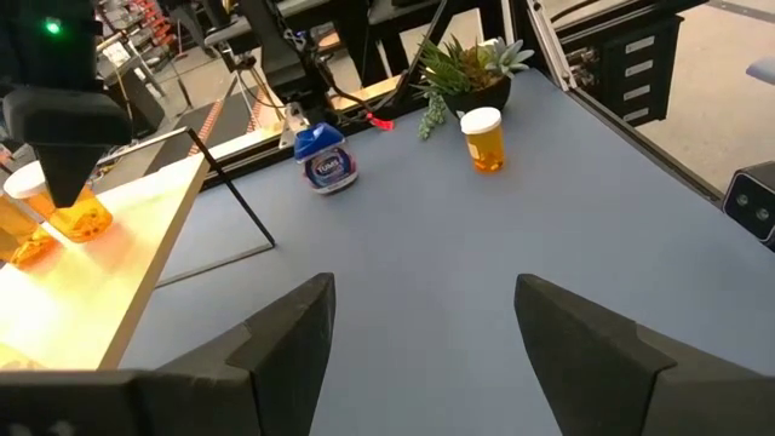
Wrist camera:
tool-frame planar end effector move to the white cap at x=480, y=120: 0.090 meters to the right / 0.011 meters up
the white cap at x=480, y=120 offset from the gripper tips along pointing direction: 0.364 meters
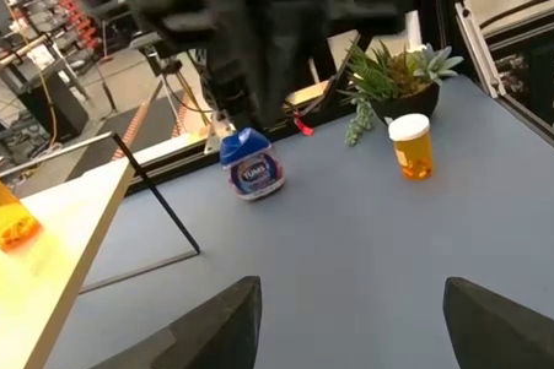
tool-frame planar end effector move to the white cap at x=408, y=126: 0.091 meters to the right / 0.006 meters up
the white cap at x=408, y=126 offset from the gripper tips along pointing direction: 0.364 meters
